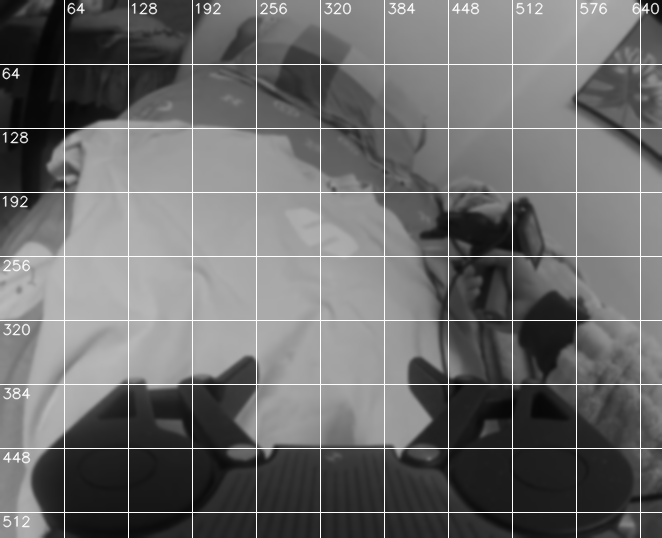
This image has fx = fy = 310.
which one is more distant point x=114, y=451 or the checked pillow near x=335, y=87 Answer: the checked pillow near x=335, y=87
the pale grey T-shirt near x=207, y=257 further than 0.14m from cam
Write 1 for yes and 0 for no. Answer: 1
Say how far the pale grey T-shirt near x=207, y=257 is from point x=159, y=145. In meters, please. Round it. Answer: 0.16m
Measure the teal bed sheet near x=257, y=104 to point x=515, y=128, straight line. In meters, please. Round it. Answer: 1.10m
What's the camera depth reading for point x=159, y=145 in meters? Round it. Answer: 0.26m
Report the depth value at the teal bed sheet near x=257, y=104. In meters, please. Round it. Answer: 0.58m
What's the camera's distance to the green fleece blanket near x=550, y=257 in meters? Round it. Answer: 0.54m
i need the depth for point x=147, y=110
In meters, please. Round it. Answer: 0.35m
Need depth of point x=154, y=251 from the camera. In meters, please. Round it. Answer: 0.20m
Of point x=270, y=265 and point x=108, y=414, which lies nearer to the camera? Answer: point x=108, y=414
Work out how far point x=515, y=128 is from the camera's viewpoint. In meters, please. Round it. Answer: 1.05m
